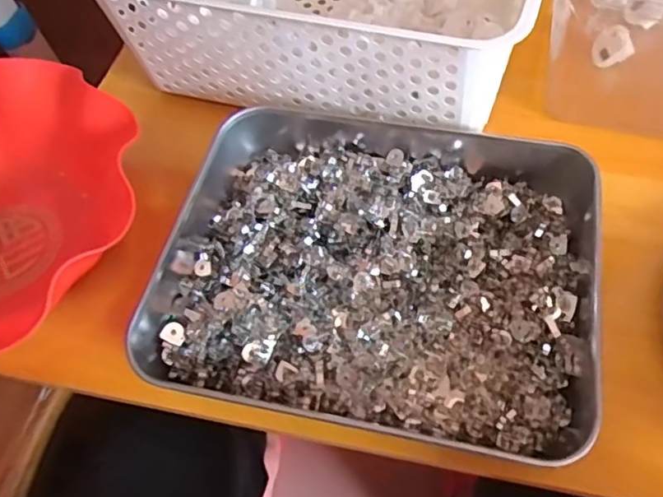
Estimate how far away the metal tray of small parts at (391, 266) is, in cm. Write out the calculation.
Opposite edges: (131, 316), (601, 408)
Real size ≈ 29.9 cm
Size in the image = sqrt((601 - 131)^2 + (408 - 316)^2) = 479 px
Focal length ≈ 570 px
Distance = focal length * real size / size in the image = 570 * 29.9 / 479 = 35.6 cm
